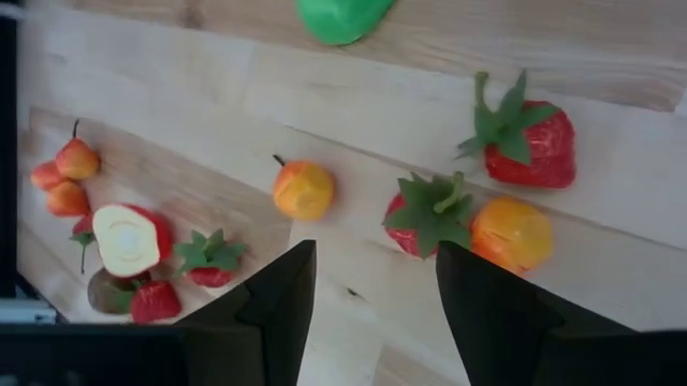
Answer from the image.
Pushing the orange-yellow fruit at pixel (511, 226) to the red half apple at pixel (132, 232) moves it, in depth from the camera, farther
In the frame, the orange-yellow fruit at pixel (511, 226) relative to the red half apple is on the right.
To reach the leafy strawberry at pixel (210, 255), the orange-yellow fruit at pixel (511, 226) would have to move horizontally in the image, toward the left.
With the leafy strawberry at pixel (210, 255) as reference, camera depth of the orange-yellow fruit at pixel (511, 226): closer.
